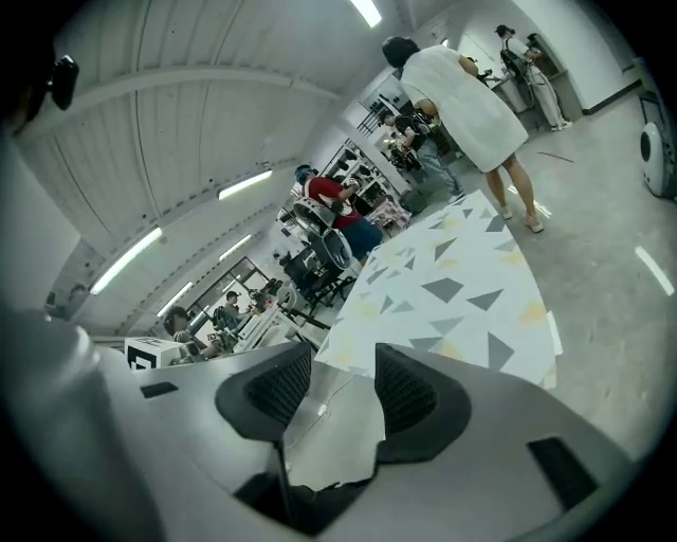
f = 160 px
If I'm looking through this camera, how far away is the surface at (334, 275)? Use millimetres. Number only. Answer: 2402
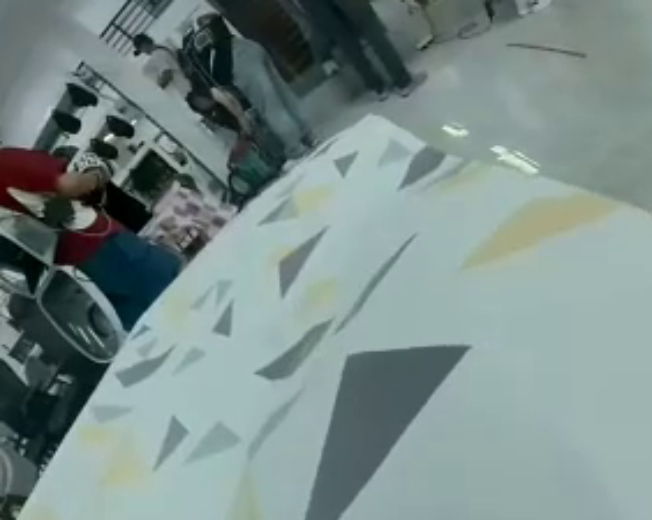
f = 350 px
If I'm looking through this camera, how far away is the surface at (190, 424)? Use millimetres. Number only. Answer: 342
